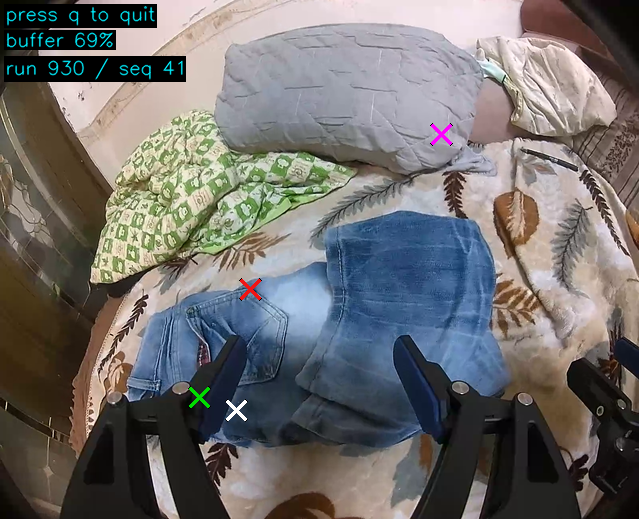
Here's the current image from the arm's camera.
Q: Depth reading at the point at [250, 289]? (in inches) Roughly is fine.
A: Roughly 10 inches
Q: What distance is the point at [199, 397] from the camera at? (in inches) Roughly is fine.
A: Roughly 3 inches
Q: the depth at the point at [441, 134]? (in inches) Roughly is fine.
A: Roughly 13 inches
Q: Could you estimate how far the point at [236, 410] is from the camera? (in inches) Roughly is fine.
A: Roughly 8 inches
